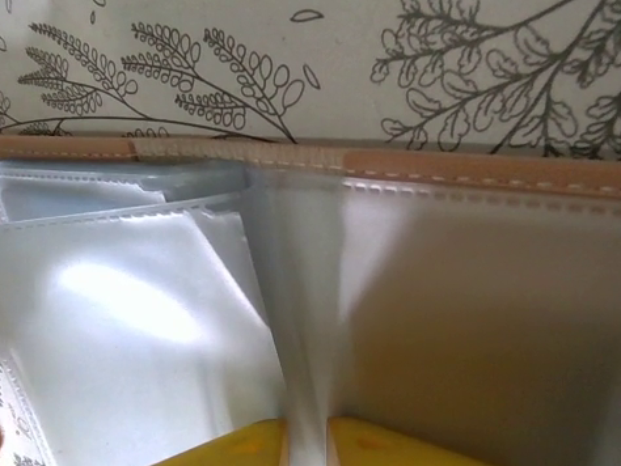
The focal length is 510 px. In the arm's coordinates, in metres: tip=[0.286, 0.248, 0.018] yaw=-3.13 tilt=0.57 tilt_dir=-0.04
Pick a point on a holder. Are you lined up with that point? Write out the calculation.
Holder: at (468, 174)
Going straight down, the gripper lands at: (322, 426)
Gap right in the picture ≈ 0.022 m
Gap up in the picture ≈ 0.052 m
Picture right, in the arm's axes = (cos(yaw), sin(yaw)) = (cos(-3.13), sin(-3.13)) = (-1.000, -0.012)
Picture up, in the arm's axes = (-sin(yaw), cos(yaw)) = (0.012, -1.000)
Move = gap right × picture right + gap up × picture up = 0.022 × (-1.000, -0.012) + 0.052 × (0.012, -1.000) = (-0.021, -0.052) m
New position = tip + move = (0.286, 0.248) + (-0.021, -0.052) = (0.265, 0.196) m
Length of the move = √((-0.021)² + (-0.052)²) = 0.056 m
Lined up (within 0.02 m)? 0.056 ≥ 0.02, so no
